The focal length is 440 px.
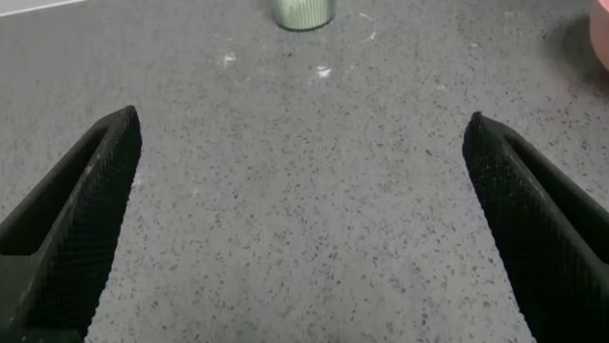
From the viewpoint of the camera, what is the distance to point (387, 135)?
370 millimetres

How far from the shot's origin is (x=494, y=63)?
0.418m

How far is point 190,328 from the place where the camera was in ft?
0.900

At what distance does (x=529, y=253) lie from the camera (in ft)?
0.312

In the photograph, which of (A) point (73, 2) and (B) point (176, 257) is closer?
(B) point (176, 257)

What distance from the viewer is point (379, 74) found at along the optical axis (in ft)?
1.388

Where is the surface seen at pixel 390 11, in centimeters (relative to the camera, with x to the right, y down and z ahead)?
(9.8, -18.4, 49.9)

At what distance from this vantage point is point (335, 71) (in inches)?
17.07

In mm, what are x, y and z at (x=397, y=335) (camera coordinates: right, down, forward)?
(53, 94, 264)

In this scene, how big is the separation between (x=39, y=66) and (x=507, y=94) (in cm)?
52.1

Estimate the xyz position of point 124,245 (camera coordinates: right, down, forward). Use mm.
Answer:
(-136, 56, 319)

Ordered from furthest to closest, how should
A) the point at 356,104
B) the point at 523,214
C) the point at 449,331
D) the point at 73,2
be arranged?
the point at 73,2 > the point at 356,104 > the point at 449,331 > the point at 523,214

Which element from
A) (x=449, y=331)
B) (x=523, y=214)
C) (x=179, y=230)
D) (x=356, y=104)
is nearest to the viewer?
(x=523, y=214)

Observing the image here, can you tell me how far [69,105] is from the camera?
44.2 cm

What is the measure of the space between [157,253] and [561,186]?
0.276 m

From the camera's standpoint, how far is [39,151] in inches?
15.68

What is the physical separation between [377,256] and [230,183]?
0.128 m

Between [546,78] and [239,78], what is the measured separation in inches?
11.16

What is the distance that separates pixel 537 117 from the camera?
1.205 ft

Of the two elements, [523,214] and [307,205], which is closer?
[523,214]

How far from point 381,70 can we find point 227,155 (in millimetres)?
174

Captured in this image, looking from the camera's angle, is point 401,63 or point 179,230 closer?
point 179,230

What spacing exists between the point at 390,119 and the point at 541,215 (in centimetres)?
29.7
